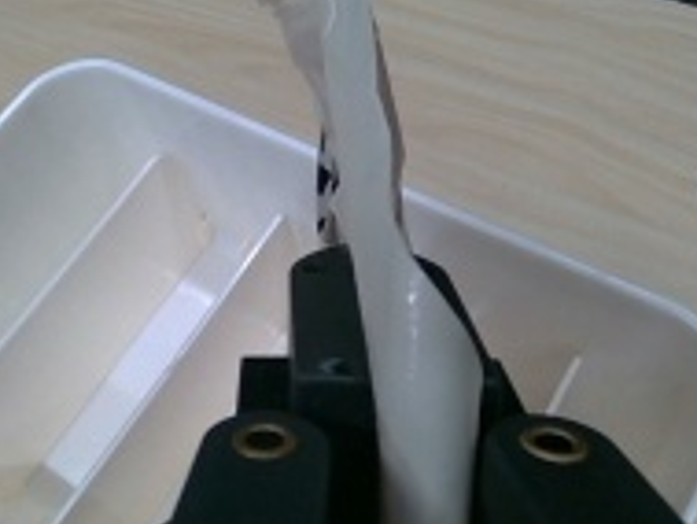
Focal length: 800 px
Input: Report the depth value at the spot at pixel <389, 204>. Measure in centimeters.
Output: 8.2 centimeters or so.
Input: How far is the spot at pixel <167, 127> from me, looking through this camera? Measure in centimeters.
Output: About 27.3 centimeters from the camera.
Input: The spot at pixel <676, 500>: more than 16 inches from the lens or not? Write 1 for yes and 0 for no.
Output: 0
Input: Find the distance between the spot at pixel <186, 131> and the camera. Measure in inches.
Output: Maybe 10.6 inches.
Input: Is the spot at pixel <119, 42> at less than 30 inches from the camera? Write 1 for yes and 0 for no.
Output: 1
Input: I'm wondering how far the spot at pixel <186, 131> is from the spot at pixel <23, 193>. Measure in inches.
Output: I get 2.4 inches.
